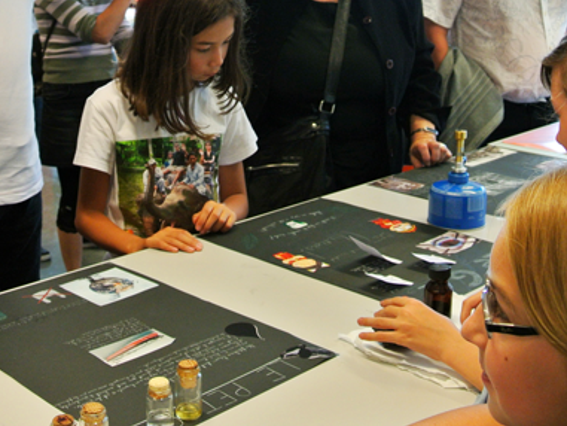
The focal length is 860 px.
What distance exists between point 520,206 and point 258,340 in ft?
2.05

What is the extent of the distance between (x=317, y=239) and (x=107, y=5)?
2.08 meters

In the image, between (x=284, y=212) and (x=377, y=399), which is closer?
(x=377, y=399)

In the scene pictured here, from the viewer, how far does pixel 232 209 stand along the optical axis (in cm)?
209

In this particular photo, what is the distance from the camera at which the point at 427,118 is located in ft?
8.18

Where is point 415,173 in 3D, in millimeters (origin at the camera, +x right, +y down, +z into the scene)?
(360, -108, 2353)

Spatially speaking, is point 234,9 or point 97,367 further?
point 234,9

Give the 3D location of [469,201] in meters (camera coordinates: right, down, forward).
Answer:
(0.40, -0.03, 1.89)

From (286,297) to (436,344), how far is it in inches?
12.8

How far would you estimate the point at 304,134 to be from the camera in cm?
229

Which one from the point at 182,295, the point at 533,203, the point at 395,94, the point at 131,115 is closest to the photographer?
the point at 533,203

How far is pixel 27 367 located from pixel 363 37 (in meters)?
1.43

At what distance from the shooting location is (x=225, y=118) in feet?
6.84

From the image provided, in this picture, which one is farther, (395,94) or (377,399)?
(395,94)

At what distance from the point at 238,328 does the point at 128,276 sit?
0.31 meters

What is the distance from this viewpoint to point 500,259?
85 centimetres

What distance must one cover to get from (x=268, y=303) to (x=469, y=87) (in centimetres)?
140

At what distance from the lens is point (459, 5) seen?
2.78 meters

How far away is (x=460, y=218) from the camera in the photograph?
74.5 inches

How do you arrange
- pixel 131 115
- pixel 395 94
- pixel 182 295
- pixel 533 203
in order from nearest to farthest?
pixel 533 203, pixel 182 295, pixel 131 115, pixel 395 94

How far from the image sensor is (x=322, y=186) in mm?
2321

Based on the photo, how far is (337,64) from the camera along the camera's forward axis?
2.30 meters

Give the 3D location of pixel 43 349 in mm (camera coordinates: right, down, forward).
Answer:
(-363, 206, 1309)
